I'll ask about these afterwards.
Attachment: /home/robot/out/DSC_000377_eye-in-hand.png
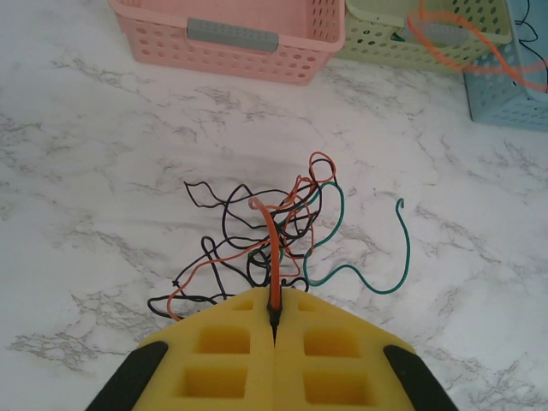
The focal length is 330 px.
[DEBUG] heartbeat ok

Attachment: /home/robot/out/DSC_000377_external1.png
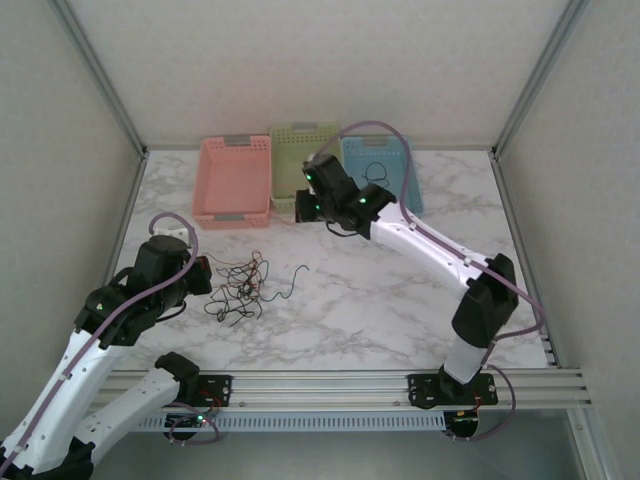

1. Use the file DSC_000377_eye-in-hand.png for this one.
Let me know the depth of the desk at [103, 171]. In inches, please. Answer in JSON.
{"answer_in": 12.4}
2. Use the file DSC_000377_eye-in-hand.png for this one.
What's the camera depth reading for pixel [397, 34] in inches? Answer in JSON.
{"answer_in": 14.2}
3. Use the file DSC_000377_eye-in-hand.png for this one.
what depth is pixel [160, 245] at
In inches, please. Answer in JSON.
{"answer_in": 12.2}
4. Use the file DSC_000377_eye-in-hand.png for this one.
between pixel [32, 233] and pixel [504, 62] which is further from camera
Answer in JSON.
{"answer": "pixel [504, 62]"}
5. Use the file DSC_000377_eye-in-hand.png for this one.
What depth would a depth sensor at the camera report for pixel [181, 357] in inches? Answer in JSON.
{"answer_in": 2.4}
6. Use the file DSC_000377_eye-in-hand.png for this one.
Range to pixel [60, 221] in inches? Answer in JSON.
{"answer_in": 11.6}
